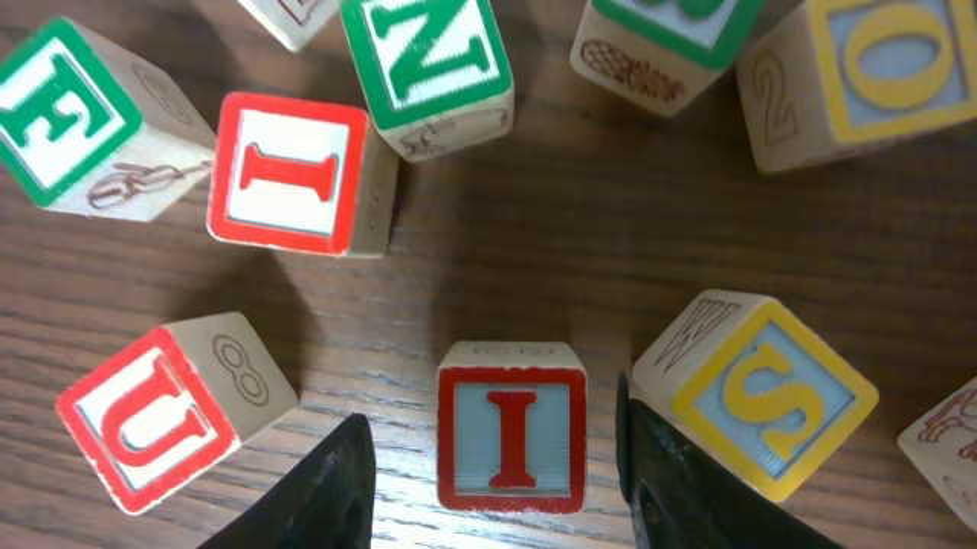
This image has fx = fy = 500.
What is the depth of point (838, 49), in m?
0.094
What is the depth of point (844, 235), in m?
0.124
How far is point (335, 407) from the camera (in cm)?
13.1
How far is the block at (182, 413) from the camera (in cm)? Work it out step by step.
Physical size ≈ 3.0 cm
Edges: (135, 342), (215, 462)
Apparent size = √((215 − 135)² + (462 − 342)²) = 144 px
Distance = focal length × physical size / apparent size = 500 × 3.0 / 144 = 10.4 cm
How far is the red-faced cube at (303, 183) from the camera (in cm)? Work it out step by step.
Physical size ≈ 3.1 cm
Edges: (294, 251), (314, 102)
Apparent size = √((314 − 294)² + (251 − 102)²) = 150 px
Distance = focal length × physical size / apparent size = 500 × 3.1 / 150 = 10.3 cm
